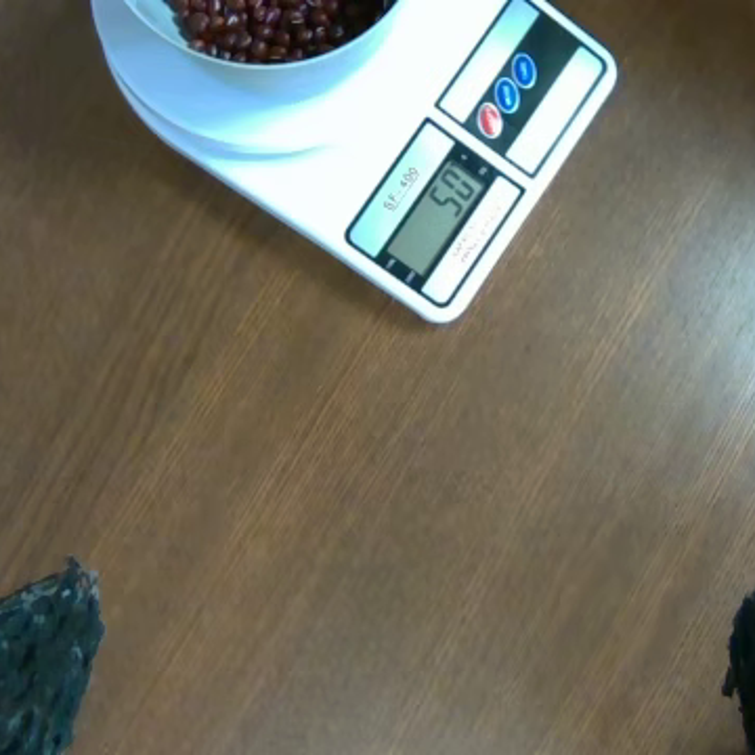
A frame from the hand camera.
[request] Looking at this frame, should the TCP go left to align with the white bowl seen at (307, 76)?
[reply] yep
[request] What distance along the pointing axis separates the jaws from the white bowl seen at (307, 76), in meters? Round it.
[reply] 0.21
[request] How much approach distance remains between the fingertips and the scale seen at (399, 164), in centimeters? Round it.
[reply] 24
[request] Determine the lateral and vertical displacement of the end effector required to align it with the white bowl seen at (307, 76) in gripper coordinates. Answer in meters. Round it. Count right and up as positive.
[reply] (-0.04, 0.06)
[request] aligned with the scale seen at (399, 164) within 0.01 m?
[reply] nope
